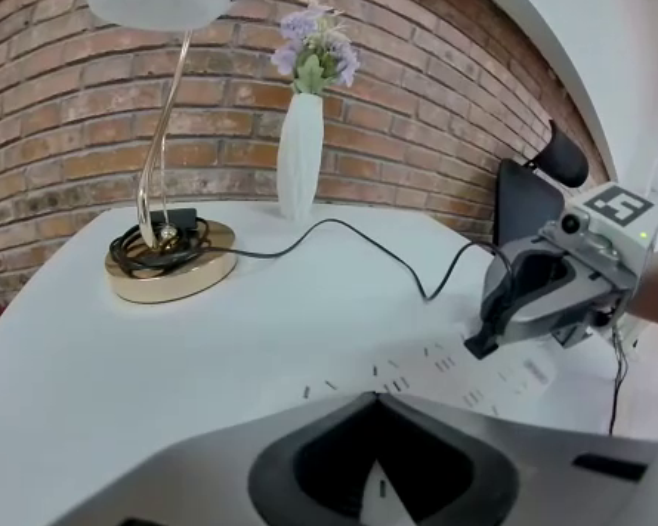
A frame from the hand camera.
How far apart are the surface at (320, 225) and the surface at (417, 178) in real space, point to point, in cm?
36.5 centimetres
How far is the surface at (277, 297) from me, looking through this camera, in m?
0.221 metres
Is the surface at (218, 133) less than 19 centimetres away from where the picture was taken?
no
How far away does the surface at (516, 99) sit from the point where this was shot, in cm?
51.4 centimetres
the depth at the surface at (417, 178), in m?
0.589 metres
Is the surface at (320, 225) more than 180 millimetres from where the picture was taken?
yes
